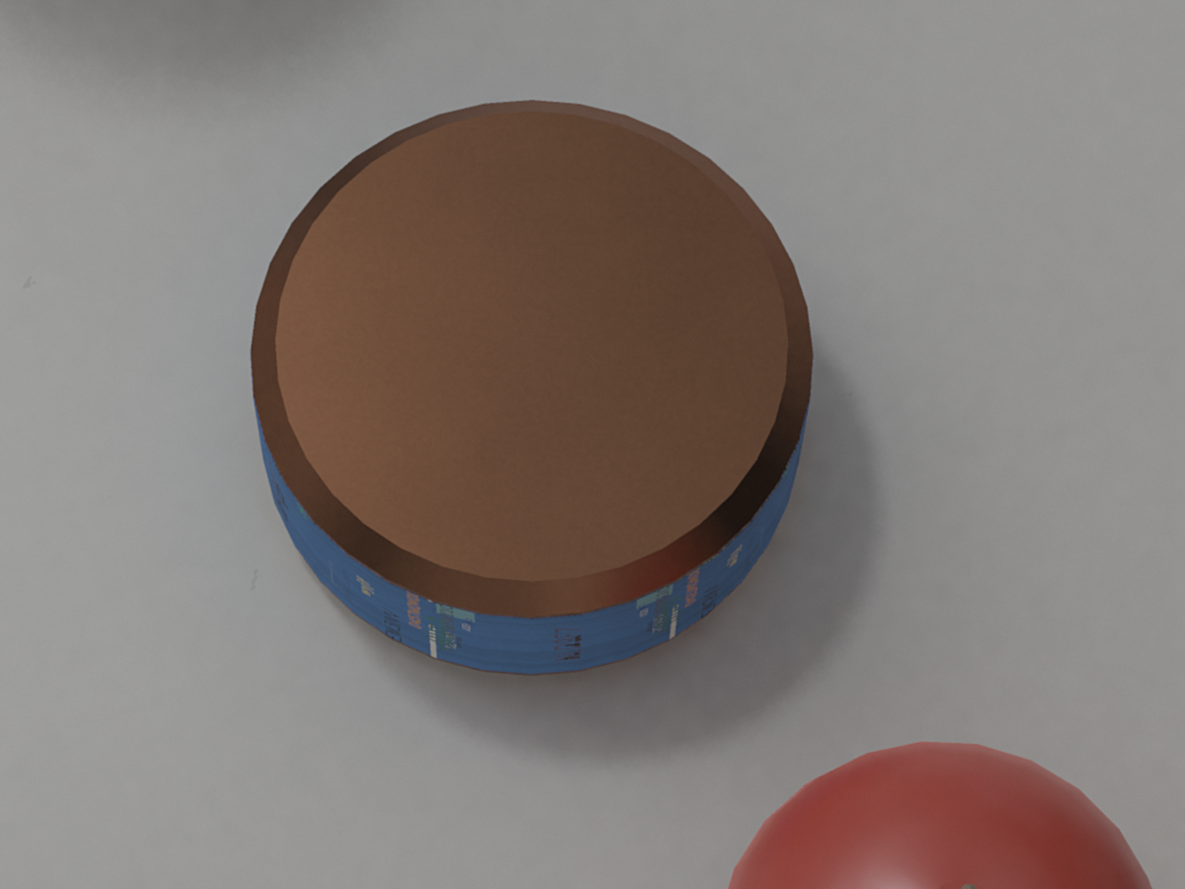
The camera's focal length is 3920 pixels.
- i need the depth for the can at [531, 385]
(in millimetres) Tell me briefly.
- Maybe 585 millimetres.
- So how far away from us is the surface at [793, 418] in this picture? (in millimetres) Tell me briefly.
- Around 587 millimetres.
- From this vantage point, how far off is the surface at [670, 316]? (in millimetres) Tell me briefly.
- Maybe 590 millimetres.
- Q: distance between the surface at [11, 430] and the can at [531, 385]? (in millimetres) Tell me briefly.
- Best guess: 90 millimetres.
